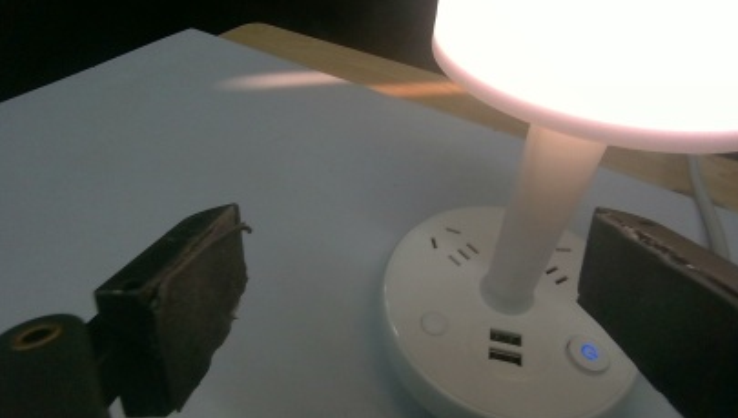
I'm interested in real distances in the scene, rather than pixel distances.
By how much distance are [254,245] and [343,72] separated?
261 mm

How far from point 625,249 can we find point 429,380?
10.2 cm

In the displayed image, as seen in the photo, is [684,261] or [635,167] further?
[635,167]

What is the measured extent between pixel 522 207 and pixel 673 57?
6.8 cm

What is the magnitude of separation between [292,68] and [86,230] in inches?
9.60

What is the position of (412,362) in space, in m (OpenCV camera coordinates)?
(0.018, 0.062, 0.162)

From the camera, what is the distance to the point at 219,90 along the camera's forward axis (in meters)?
0.379

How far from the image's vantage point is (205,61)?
16.66 inches

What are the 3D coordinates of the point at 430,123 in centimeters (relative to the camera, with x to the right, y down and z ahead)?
(5.2, -7.3, 33.4)

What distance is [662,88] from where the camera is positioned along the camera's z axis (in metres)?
0.078

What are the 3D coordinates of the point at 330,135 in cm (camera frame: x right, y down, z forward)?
(-3.1, -5.9, 32.2)

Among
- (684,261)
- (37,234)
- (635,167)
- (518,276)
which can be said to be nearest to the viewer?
(684,261)

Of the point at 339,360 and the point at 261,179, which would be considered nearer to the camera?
the point at 339,360

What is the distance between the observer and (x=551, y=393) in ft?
0.494

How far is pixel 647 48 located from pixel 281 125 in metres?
0.291

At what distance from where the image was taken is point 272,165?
29.7 cm

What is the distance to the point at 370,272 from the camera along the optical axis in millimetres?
228

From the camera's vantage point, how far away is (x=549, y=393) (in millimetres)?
150

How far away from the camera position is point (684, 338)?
0.217ft

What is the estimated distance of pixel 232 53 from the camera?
1.426 ft

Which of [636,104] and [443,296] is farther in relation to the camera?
[443,296]

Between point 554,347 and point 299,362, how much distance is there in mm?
115

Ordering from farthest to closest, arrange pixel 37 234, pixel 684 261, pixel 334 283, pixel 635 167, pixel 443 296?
pixel 635 167 → pixel 37 234 → pixel 334 283 → pixel 443 296 → pixel 684 261
